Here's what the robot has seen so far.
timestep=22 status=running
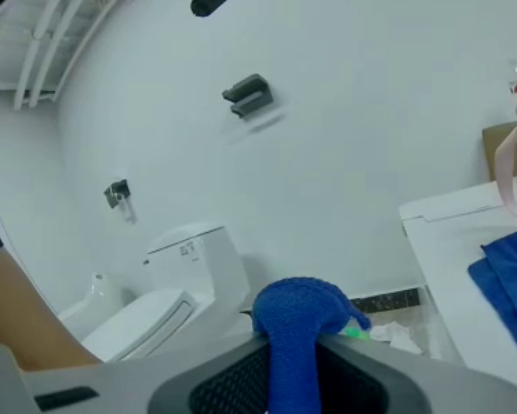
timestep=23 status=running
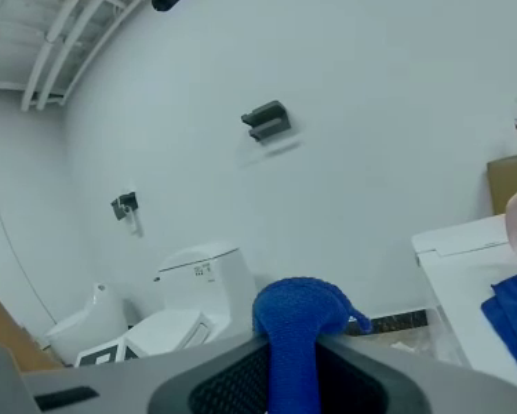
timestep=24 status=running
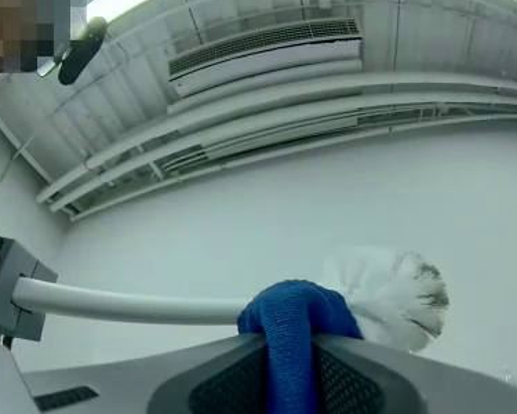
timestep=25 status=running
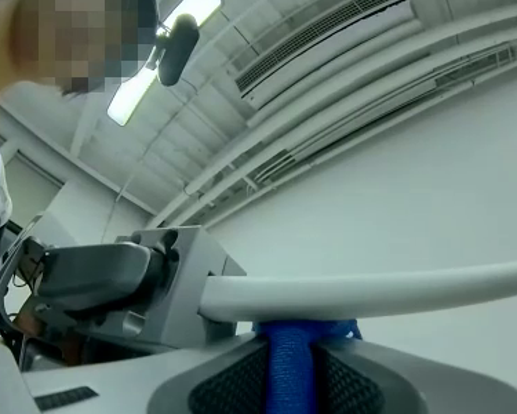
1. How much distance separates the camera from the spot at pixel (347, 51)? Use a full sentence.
In this image, the depth of the spot at pixel (347, 51) is roughly 113.0 centimetres.
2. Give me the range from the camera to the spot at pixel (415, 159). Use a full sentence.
The distance from the camera to the spot at pixel (415, 159) is 105.3 centimetres.
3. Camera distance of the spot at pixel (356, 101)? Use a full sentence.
From the lens, the spot at pixel (356, 101) is about 123.8 centimetres away.
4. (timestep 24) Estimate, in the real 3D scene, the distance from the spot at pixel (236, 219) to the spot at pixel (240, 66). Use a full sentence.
From the spot at pixel (236, 219) to the spot at pixel (240, 66) it is 102.2 centimetres.
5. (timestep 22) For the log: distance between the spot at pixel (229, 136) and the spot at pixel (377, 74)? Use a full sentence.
The straight-line distance between the spot at pixel (229, 136) and the spot at pixel (377, 74) is 66.7 centimetres.
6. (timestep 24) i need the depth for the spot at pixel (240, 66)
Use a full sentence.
Along the camera's viewing axis, the spot at pixel (240, 66) is 129.4 centimetres out.
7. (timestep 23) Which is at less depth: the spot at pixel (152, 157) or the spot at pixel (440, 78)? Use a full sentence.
Comparing how far the spot at pixel (152, 157) and the spot at pixel (440, 78) are from the camera, the nearer is the spot at pixel (440, 78).
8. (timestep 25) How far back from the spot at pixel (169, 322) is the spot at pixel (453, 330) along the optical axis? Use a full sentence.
The depth gap between the spot at pixel (169, 322) and the farther spot at pixel (453, 330) is 40.6 centimetres.
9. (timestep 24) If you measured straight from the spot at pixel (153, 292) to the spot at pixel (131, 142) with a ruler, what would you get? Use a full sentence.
From the spot at pixel (153, 292) to the spot at pixel (131, 142) it is 110.6 centimetres.
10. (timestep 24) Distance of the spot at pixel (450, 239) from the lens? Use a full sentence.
Looking through the camera, the spot at pixel (450, 239) is about 83.0 centimetres away.
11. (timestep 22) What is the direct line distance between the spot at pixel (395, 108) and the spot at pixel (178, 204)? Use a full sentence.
The distance separating the spot at pixel (395, 108) and the spot at pixel (178, 204) is roughly 114.9 centimetres.
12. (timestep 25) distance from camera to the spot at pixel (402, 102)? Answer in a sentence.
The distance from the camera to the spot at pixel (402, 102) comes out to 124.8 centimetres.
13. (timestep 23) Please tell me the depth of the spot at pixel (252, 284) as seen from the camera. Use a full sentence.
The spot at pixel (252, 284) is at a depth of 87.7 centimetres.
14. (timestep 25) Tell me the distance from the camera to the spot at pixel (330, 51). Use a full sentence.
The z-distance from the camera to the spot at pixel (330, 51) is 116.4 centimetres.
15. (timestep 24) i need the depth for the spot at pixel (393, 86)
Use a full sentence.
The range from the camera to the spot at pixel (393, 86) is 135.7 centimetres.
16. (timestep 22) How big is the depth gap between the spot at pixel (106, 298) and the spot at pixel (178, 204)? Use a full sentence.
The camera's distance to the spot at pixel (106, 298) is greater than its distance to the spot at pixel (178, 204) by 26.8 centimetres.
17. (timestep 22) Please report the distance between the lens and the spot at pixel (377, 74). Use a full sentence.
The range from the camera to the spot at pixel (377, 74) is 63.6 centimetres.
